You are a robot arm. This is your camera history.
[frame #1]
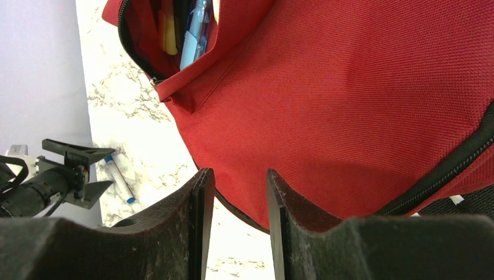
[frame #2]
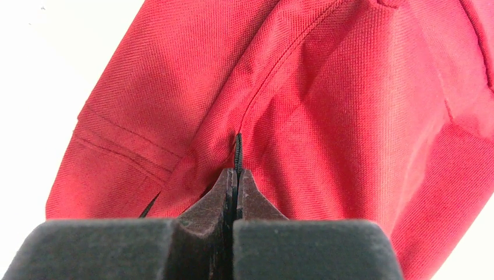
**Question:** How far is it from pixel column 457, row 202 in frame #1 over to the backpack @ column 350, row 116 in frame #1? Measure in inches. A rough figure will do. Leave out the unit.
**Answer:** 4

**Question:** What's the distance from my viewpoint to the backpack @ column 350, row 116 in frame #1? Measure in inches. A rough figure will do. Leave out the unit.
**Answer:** 7

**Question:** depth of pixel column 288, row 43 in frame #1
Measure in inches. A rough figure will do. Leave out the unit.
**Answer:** 8

